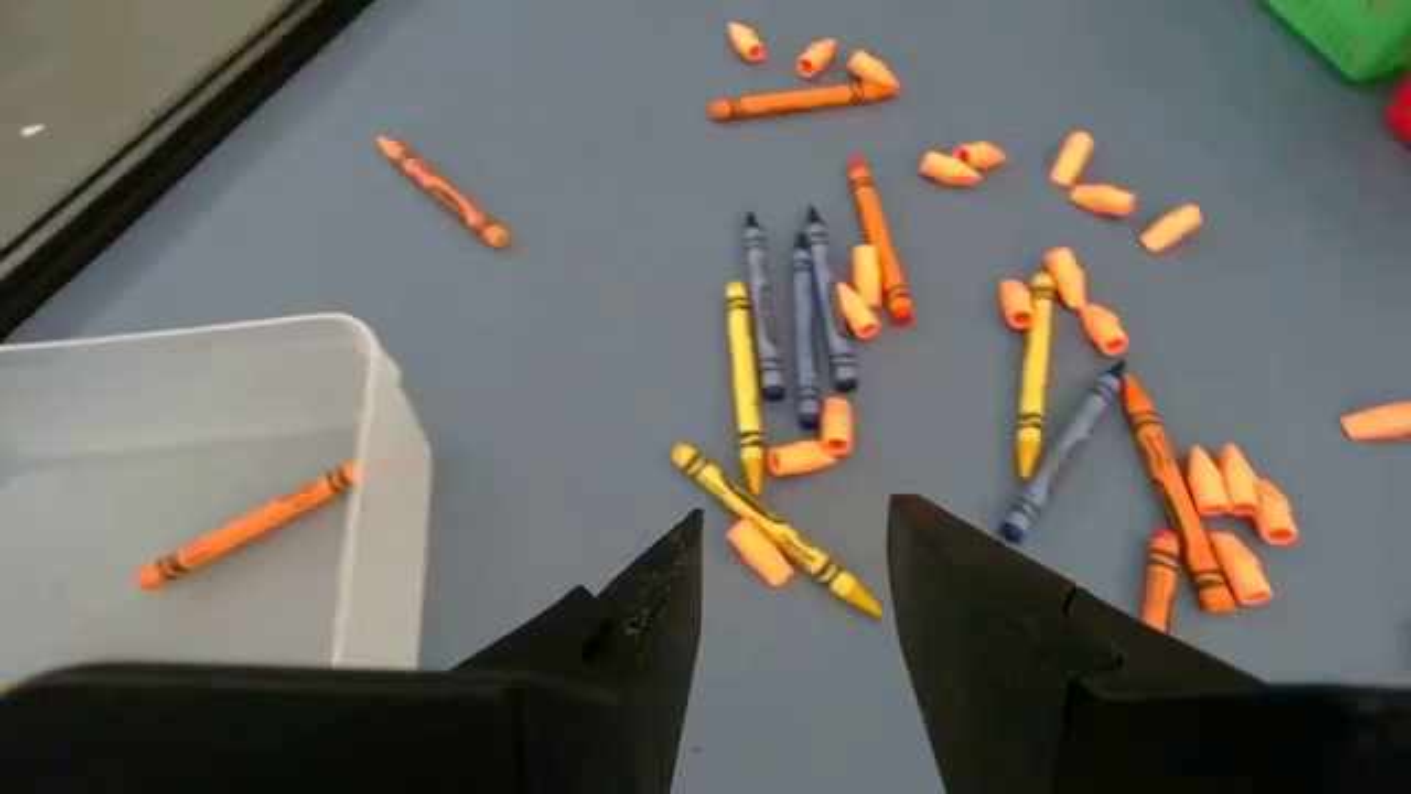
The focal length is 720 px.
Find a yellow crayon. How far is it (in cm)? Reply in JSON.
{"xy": [697, 466], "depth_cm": 26.3}
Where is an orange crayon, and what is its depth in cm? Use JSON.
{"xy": [433, 184], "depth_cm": 32.7}
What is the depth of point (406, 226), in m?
0.324
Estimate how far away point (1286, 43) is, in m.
0.368
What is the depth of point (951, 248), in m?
0.314
